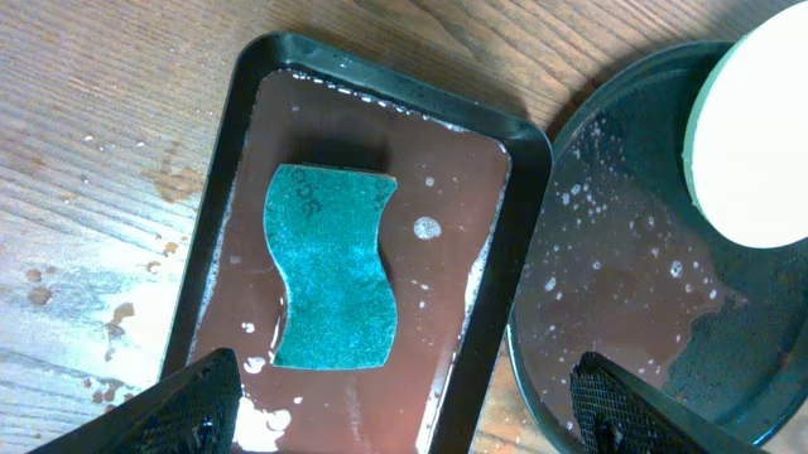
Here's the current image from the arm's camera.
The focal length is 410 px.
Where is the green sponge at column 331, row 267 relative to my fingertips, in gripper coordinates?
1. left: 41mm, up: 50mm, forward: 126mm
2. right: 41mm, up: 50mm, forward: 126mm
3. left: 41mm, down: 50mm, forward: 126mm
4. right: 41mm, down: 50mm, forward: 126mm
3.

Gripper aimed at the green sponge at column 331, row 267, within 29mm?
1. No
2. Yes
1.

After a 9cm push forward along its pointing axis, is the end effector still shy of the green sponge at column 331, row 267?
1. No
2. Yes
2.

